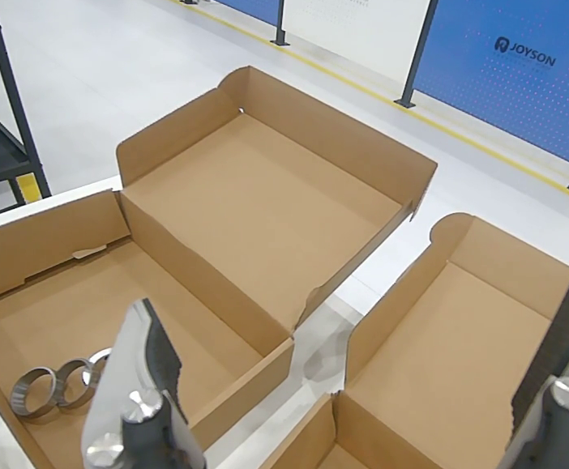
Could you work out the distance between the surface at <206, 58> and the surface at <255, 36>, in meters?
1.000m
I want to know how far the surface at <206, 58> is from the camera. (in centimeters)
344.0cm
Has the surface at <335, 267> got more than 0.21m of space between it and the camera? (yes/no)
Yes
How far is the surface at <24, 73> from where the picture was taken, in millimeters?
2725mm
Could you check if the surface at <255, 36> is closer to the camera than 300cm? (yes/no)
No
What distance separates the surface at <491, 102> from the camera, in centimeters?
254.4cm
